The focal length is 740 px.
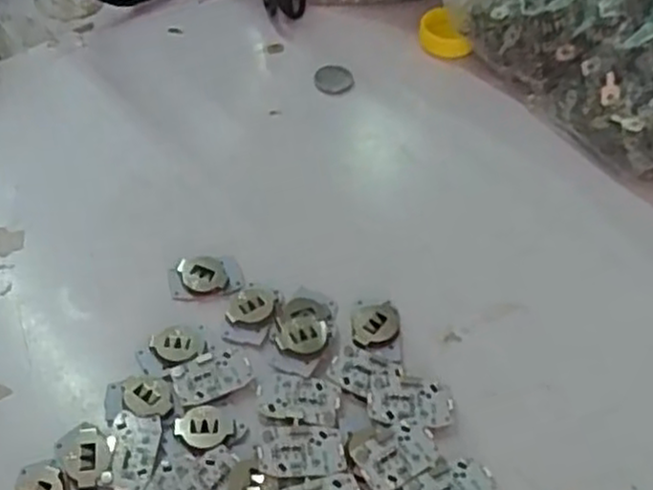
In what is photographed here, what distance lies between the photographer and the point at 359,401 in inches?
10.57

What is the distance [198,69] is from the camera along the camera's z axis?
1.254 feet

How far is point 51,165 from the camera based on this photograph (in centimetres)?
33.1

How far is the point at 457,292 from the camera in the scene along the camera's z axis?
12.11 inches

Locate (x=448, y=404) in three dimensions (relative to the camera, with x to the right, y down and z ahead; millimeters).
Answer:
(41, 57, 270)

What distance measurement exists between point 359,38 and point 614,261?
0.571 ft

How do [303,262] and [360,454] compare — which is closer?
[360,454]

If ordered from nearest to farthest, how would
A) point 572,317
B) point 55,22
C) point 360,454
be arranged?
point 360,454, point 572,317, point 55,22

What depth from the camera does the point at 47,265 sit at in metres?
0.300

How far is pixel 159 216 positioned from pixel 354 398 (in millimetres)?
117

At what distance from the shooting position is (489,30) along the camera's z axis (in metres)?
0.376

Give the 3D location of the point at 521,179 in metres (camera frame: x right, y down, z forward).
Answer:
(0.085, -0.029, 0.358)

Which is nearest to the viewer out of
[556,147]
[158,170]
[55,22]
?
[158,170]

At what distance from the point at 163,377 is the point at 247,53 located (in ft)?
0.651

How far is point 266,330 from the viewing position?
0.284 metres

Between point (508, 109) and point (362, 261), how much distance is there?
0.124 meters

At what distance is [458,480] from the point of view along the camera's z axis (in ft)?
0.827

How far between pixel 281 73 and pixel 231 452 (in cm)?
21.1

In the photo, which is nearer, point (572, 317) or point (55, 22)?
point (572, 317)

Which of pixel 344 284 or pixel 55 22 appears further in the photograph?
pixel 55 22

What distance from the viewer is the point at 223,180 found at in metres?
0.339

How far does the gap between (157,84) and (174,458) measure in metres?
0.202

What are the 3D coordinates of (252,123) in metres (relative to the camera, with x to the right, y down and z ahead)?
(-0.038, -0.059, 0.365)
